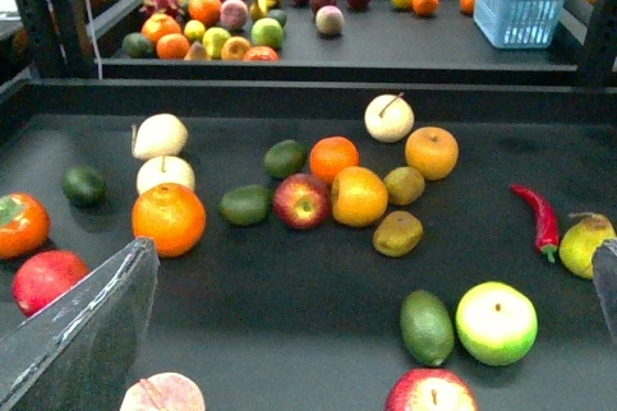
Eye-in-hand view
**Question:** Relative to the gripper's current aim, how far over and up or down is the red apple located at <429, 409>, in millimeters? Answer in a sentence.
**Answer:** The sideways and vertical offset from the gripper's axis to the red apple located at <429, 409> is 83mm to the right and 373mm down.

**Question:** How deep is the red apple located at <429, 409> relative to the fingertips, in the gripper's pointing direction, in millimeters? Answer in a sentence.
**Answer:** Counting only the direction the gripper points, the red apple located at <429, 409> is ahead of the jaw tips by 204mm.

